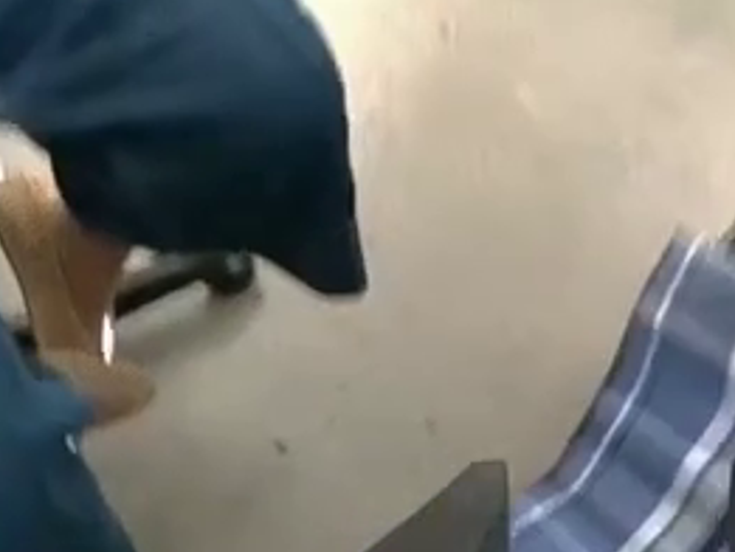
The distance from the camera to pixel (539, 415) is one hundred six centimetres.
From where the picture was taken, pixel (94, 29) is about forty-eight centimetres away.
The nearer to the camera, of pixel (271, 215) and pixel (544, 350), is pixel (271, 215).
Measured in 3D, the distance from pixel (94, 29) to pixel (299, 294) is seventy centimetres.
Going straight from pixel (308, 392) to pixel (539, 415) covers twenty-seven centimetres.
